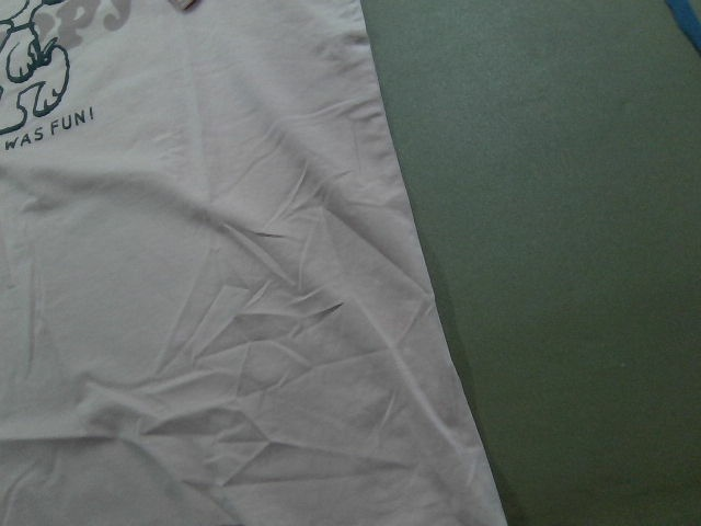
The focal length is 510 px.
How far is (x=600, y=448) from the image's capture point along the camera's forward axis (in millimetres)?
213

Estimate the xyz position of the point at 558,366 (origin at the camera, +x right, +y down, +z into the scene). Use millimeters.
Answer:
(92, 47, 226)

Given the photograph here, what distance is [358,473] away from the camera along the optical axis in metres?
0.235

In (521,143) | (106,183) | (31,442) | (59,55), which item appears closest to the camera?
(521,143)

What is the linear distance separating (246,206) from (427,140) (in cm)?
10.6

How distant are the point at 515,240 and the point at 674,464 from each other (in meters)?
0.114

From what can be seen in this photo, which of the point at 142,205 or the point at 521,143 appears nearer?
the point at 521,143

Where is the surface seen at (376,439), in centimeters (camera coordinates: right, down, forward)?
(1.1, 8.3, 23.6)

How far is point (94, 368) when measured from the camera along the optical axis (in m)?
0.283

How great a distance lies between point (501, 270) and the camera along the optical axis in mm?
243

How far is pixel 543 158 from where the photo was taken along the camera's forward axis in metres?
0.252

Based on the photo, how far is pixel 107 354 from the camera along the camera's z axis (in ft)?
0.930

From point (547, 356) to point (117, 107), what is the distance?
297 mm

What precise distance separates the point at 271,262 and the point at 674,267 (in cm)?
19.3

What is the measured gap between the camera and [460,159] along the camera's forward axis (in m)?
0.262

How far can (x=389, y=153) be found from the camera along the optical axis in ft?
0.894

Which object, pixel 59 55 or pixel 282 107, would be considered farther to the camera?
pixel 59 55

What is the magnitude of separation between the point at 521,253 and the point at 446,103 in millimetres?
92

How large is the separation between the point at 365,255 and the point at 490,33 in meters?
0.141

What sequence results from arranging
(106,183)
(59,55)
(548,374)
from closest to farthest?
(548,374) < (106,183) < (59,55)

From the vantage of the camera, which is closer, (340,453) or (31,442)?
(340,453)

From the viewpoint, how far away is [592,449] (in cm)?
21.4

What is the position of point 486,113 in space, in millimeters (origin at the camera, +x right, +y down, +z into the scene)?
(71, -78, 265)
